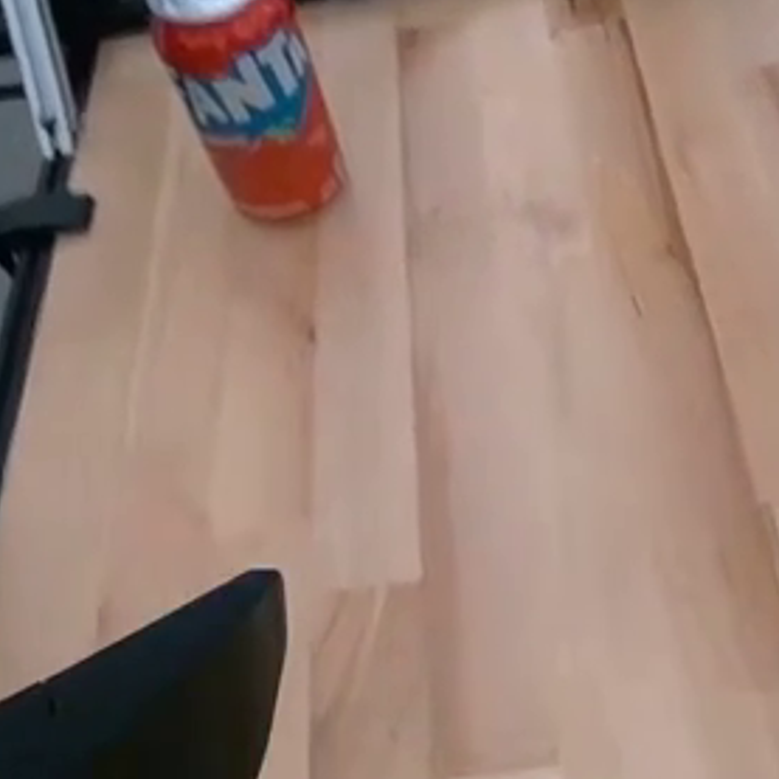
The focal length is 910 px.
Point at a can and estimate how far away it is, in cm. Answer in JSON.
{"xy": [232, 49], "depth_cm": 39.5}
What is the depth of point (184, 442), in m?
0.423
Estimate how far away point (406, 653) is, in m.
0.357
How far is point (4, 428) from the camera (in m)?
0.441
